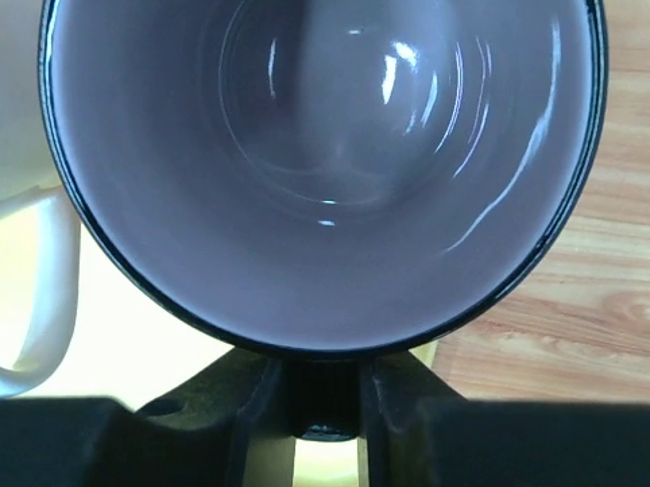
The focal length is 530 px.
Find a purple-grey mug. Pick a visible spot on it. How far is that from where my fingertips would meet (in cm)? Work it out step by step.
Where the fingertips would meet: at (329, 312), depth ≈ 14.9 cm
Purple-grey mug: at (324, 131), depth ≈ 13.3 cm
Forward = object depth − fingertip depth = 13.3 − 14.9 = -1.6 cm
Right of the fingertips ≈ -0.1 cm
Down from the fingertips ≈ -4.8 cm
Straight-line distance = √(forward² + right² + down²) = √((-1.6)² + (-0.1)² + (-4.8)²) = 5.1 cm
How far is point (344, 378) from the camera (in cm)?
8.9
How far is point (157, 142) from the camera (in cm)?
10.1
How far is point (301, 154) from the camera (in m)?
0.132
